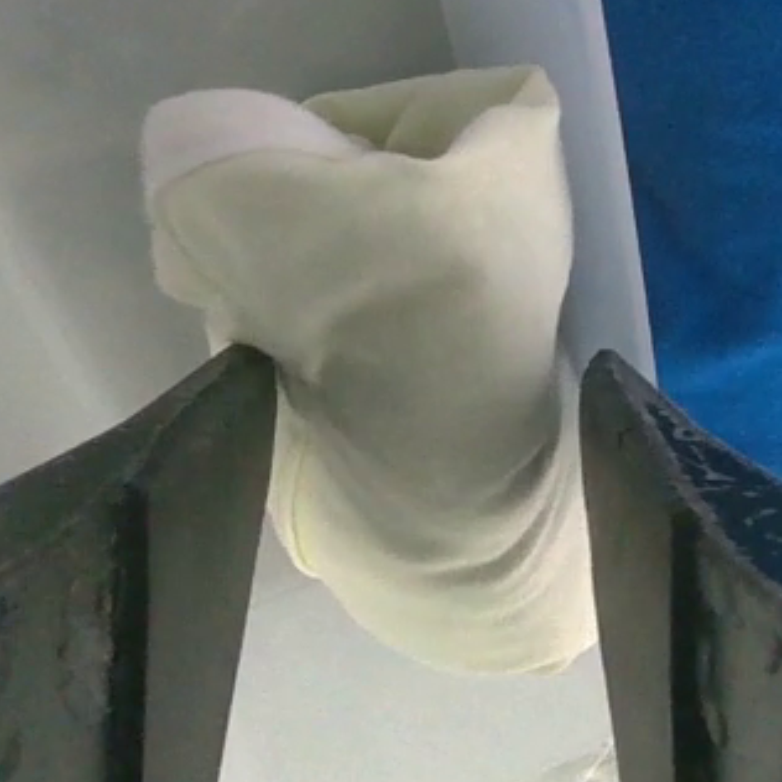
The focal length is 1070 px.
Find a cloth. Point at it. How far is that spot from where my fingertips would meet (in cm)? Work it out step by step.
Where the fingertips would meet: pixel (423, 362), depth ≈ 14.9 cm
Cloth: pixel (357, 211), depth ≈ 12.0 cm
Ahead = object depth - fingertip depth = 12.0 - 14.9 = -2.9 cm
Right of the fingertips ≈ -0.6 cm
Down from the fingertips ≈ -2.0 cm
Total distance = √(ahead² + right² + down²) = √((-2.9)² + (-0.6)² + (-2.0)²) = 3.6 cm
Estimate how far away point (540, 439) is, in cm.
14.1
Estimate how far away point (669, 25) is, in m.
0.14
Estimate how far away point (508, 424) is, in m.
0.14
